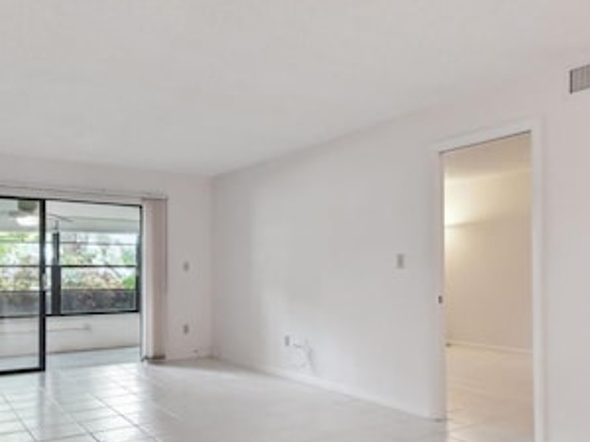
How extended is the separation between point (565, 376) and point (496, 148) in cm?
279

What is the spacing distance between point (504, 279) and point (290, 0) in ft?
20.6

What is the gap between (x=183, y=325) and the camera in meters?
6.81

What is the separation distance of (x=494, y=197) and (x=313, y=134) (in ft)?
13.4

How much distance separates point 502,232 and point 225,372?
4542 millimetres

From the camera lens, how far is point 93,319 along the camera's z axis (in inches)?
315

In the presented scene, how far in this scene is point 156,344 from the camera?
651cm

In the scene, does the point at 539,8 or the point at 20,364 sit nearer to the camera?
the point at 539,8

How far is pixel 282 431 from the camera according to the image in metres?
3.73

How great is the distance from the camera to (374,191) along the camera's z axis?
15.6 feet

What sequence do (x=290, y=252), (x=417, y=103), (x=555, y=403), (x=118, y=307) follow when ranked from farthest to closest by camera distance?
(x=118, y=307) > (x=290, y=252) > (x=417, y=103) > (x=555, y=403)

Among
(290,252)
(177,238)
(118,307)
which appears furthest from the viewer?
(118,307)

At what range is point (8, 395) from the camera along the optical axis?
4638 mm

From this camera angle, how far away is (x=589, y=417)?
10.4ft

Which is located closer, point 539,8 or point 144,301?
point 539,8

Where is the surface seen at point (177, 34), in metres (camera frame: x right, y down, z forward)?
(-0.63, -0.98, 2.98)

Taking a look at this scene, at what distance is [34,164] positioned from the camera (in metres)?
5.87

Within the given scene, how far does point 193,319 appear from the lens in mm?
6902

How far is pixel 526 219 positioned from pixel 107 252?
19.8ft

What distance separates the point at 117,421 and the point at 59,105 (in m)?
2.43

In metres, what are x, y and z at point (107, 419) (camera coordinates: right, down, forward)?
(-1.45, 1.53, 3.95)

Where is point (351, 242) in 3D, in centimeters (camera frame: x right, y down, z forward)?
(49, 22, 497)

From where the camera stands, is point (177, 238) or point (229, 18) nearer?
point (229, 18)
